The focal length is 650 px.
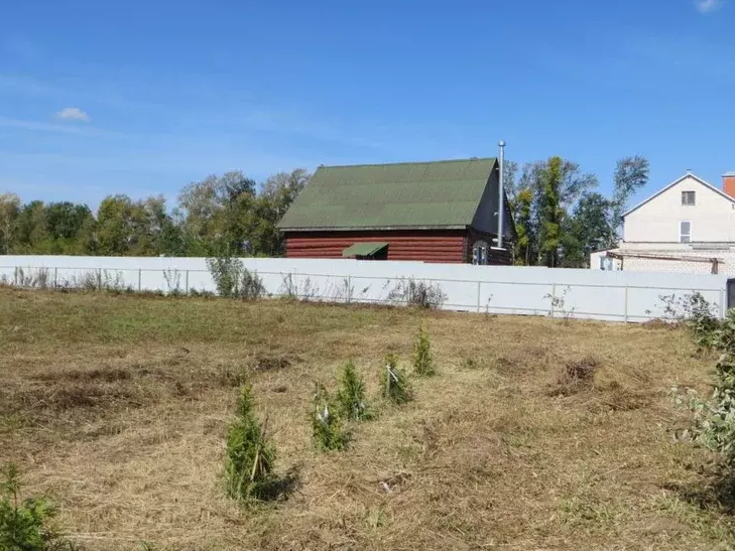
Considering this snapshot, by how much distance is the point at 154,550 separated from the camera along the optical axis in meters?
3.82

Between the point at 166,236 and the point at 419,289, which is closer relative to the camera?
the point at 419,289

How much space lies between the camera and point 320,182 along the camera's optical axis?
1278 inches

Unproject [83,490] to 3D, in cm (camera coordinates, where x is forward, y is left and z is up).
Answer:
(481, 209, -158)

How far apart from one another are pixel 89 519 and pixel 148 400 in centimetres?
394

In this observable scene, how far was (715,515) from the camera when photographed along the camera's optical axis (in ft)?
14.8

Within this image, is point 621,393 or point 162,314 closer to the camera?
point 621,393

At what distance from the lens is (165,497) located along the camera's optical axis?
4720 millimetres

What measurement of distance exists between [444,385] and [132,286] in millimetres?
20266

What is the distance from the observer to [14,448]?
5852 millimetres

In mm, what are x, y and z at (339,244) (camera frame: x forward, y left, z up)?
(29445, 1270, 1418)

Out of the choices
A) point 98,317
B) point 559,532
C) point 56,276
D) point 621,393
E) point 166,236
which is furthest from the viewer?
point 166,236

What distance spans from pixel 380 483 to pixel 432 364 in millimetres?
5630

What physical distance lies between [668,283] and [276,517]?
17.5m

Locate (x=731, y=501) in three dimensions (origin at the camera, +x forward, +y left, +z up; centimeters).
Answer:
(470, -266, -165)

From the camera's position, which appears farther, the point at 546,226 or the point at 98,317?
the point at 546,226

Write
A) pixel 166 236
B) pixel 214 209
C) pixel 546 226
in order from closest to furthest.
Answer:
pixel 166 236
pixel 546 226
pixel 214 209

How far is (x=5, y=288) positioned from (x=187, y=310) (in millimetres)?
11116

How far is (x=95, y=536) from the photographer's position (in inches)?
157

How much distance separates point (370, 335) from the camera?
51.3ft

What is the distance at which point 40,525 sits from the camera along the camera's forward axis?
11.0ft

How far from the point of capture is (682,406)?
4.46 meters

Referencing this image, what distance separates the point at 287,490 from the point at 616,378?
6.16 meters
